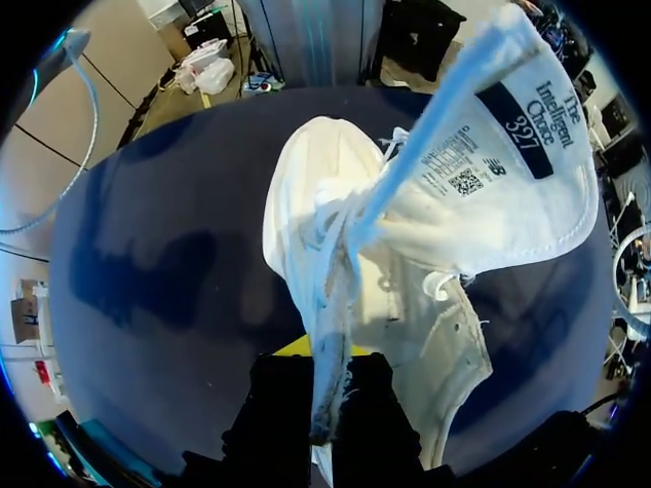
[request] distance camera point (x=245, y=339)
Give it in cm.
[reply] 18.0 cm
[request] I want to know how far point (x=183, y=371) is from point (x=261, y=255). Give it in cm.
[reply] 16.7 cm
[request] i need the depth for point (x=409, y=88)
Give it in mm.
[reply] 717 mm
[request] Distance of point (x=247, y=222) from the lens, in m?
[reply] 0.202 m
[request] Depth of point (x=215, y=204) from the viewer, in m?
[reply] 0.208 m
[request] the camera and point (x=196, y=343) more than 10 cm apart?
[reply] Yep
